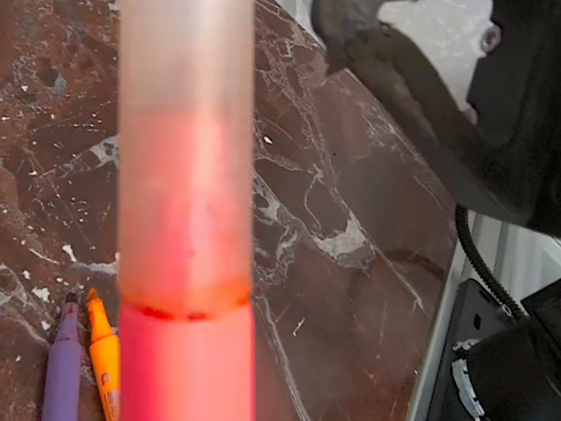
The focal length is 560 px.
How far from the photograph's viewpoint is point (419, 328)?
450 mm

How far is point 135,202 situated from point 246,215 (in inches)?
0.46

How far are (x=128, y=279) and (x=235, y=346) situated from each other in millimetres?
13

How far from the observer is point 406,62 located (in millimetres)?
126

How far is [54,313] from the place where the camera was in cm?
27.0

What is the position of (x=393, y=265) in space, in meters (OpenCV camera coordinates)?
(0.084, 0.037, 0.472)

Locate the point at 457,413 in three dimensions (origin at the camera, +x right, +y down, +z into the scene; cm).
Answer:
(10.8, 11.9, 40.5)

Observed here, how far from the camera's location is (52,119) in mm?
330

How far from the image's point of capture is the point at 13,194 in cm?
28.7

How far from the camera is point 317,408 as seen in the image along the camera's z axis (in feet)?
1.137

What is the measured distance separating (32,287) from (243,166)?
0.806 ft

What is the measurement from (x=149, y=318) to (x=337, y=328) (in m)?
0.347

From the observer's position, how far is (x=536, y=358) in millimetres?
381

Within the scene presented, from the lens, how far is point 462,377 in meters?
0.416

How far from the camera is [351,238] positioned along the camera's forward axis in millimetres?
457

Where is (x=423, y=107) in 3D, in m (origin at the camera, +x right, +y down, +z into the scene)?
(0.031, -0.022, 0.131)

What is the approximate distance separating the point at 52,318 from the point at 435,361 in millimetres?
281
